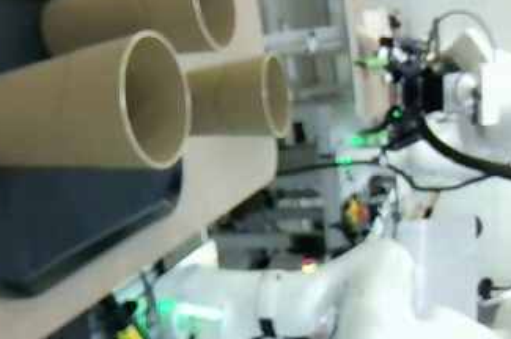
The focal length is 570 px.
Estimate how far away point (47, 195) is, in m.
0.50
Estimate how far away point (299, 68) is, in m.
3.60
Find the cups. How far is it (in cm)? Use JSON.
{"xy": [90, 104], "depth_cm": 32.7}
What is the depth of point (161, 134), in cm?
39.0
